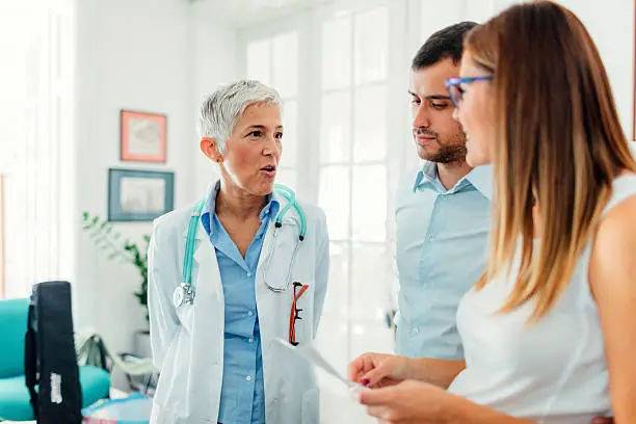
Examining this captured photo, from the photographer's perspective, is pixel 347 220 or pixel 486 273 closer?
pixel 486 273

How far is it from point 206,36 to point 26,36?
1323mm

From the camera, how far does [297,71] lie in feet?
12.7

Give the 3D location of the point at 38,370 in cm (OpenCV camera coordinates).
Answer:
(-110, 62, 227)

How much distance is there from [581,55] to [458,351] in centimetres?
89

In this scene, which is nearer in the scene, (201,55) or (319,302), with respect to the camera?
(319,302)

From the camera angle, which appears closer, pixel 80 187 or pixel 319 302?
pixel 319 302

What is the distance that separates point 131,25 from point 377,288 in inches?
96.0

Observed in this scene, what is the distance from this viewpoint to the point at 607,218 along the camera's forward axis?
0.79 m

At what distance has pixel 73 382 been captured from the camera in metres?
2.31

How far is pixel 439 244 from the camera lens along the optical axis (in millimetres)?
1549

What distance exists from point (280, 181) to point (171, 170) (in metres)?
0.82

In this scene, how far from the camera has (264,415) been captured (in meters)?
1.67

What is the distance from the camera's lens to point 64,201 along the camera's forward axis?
12.6ft

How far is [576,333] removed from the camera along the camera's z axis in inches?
33.2

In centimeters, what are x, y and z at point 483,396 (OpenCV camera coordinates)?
(28, 31, 98)

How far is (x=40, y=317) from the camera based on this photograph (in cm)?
230

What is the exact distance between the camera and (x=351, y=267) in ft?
11.3

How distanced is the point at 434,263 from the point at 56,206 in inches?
125

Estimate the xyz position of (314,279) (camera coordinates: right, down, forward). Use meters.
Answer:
(-0.01, 0.22, 1.91)

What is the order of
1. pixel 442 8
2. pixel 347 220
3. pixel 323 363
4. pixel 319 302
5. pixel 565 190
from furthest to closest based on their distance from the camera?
pixel 347 220
pixel 442 8
pixel 319 302
pixel 323 363
pixel 565 190

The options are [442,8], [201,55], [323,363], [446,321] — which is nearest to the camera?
[323,363]

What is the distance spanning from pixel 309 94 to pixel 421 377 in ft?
9.07
